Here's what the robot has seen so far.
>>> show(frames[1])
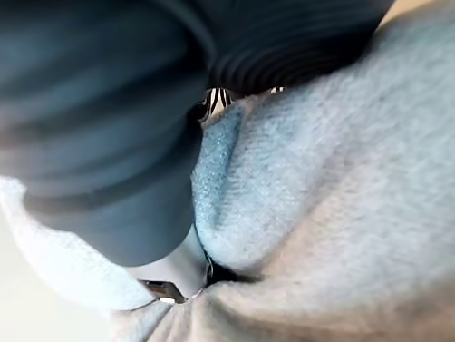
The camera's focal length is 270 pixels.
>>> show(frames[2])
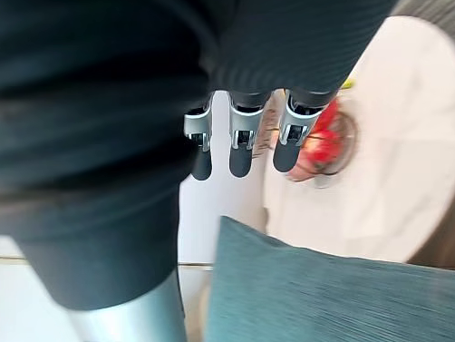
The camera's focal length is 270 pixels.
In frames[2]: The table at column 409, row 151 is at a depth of 17.6 inches.
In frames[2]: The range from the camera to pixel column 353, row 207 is 20.7 inches.
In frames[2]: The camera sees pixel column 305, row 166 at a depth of 25.7 inches.
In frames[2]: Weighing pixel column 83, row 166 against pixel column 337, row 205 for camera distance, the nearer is pixel column 83, row 166.
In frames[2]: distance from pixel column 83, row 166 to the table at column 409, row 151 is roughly 20.0 inches
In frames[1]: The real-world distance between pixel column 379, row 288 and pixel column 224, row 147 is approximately 2.0 inches.
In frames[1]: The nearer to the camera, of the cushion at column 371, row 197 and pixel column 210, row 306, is the cushion at column 371, row 197.
